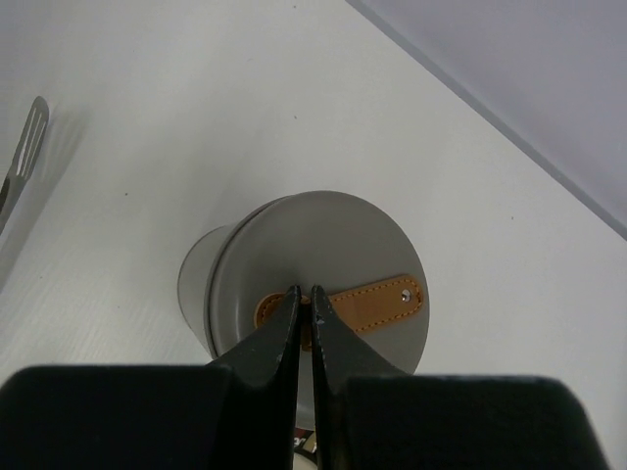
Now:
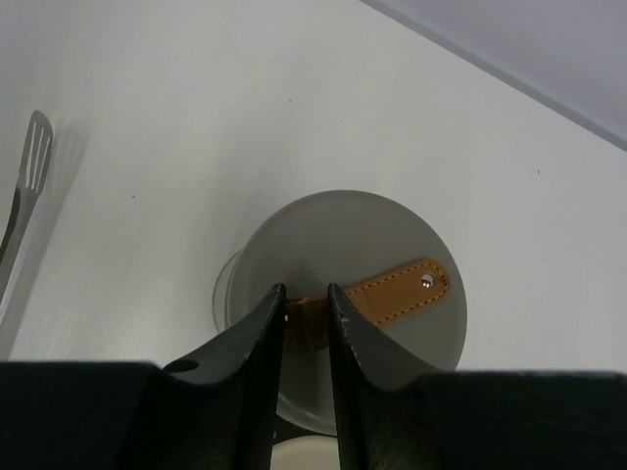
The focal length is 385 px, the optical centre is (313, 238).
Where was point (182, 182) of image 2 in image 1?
[178, 187]
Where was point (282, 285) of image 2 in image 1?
moved
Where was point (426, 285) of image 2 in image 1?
moved
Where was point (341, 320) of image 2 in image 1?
on the gripper
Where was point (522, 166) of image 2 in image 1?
[500, 213]
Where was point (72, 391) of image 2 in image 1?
on the gripper
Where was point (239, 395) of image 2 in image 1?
on the gripper
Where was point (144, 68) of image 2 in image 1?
[154, 63]
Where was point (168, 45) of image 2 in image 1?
[183, 43]
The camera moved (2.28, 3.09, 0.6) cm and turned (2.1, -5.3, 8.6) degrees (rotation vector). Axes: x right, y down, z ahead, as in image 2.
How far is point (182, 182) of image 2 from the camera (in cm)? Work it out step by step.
Match in image 1: (178, 187)
Lens distortion: small
Without the rotation = (178, 187) rotated by (-2.1, 5.3, -8.6) degrees = (212, 220)
Disparity in y = 220 - 182 = 38 px
Pixels from centre = 220 - 238 = -18 px
Depth = (focal length · move down - pixels from centre · move ahead) / disparity = (385 · 3.09 - (-18) · 0.6) / 38 = (1189.65 - (-10.8)) / 38 = 1200.45 / 38 = 31.6 cm
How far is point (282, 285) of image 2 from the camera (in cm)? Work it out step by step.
Match in image 1: it moved, so can't triangulate
Depth by eye ≈ 15.2 cm
